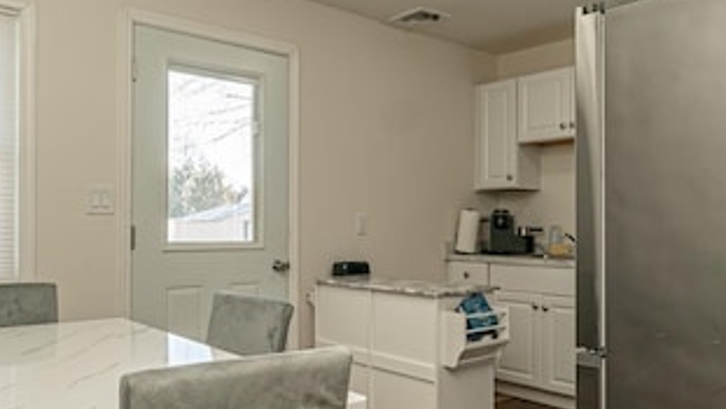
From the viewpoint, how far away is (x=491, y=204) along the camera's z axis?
4992 mm

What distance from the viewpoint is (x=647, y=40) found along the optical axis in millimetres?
1868

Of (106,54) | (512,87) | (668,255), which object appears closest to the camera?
(668,255)

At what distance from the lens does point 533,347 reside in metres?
4.07

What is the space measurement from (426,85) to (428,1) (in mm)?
732

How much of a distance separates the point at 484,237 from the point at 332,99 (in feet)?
5.61

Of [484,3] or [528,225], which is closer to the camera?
[484,3]

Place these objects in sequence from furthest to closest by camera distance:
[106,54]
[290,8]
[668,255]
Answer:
[290,8]
[106,54]
[668,255]

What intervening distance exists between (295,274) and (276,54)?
126 cm

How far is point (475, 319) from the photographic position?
3.00 metres

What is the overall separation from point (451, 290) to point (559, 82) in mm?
2066

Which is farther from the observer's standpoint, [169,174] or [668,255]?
[169,174]

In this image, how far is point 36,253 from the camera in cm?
263

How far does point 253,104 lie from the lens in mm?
3516

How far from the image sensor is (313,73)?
380cm

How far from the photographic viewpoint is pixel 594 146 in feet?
6.45

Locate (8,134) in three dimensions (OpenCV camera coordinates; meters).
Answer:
(-1.56, -0.30, 2.63)

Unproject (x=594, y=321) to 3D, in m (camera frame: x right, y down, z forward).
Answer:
(0.68, 0.36, 1.93)

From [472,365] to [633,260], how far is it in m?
1.36

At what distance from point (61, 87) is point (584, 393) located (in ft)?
8.05

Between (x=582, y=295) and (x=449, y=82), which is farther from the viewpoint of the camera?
(x=449, y=82)

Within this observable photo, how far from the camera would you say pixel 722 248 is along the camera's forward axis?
67.0 inches

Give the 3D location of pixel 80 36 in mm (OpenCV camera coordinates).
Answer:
(-1307, -766, 2834)
